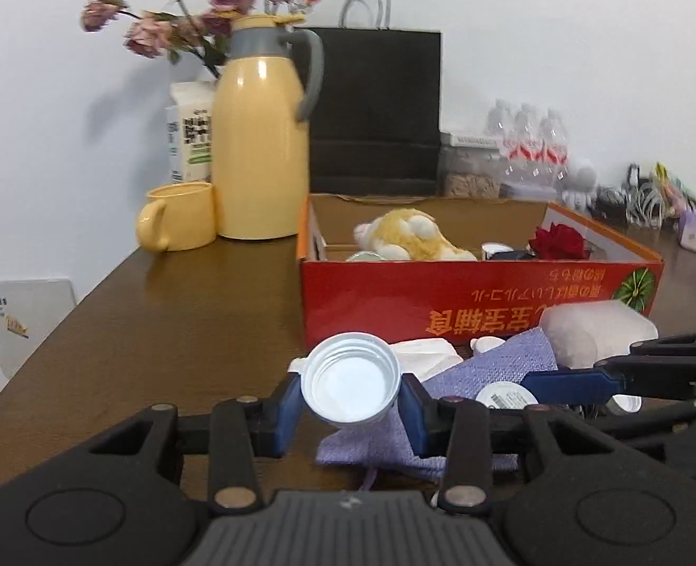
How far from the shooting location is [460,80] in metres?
0.683

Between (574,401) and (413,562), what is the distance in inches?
6.53

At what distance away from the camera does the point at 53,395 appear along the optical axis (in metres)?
0.214

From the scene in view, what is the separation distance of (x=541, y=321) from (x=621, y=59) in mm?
863

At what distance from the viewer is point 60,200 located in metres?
0.703

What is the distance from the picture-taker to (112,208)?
726 mm

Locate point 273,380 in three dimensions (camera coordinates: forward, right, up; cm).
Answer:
(25.0, -4.9, -6.4)

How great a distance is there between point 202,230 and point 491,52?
646 mm

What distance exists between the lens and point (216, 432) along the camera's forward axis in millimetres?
84

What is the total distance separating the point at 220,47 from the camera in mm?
523

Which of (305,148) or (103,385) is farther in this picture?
(305,148)

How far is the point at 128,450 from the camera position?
0.258 ft

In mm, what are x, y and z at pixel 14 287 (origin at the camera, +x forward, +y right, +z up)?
(758, -877, -9)

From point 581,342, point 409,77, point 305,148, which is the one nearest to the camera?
point 581,342

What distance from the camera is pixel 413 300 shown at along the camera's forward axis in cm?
26.2

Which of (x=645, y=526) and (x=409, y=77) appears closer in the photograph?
(x=645, y=526)

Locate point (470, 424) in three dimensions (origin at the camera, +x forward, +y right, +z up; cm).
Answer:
(8.8, 3.0, -3.4)

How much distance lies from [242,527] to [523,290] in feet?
0.858

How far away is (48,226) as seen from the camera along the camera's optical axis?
0.720 m

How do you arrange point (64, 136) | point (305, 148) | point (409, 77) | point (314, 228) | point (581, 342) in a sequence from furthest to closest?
point (64, 136)
point (409, 77)
point (305, 148)
point (314, 228)
point (581, 342)

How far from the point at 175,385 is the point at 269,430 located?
172 millimetres

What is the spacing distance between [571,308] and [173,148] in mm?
579

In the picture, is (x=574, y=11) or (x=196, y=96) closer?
(x=196, y=96)
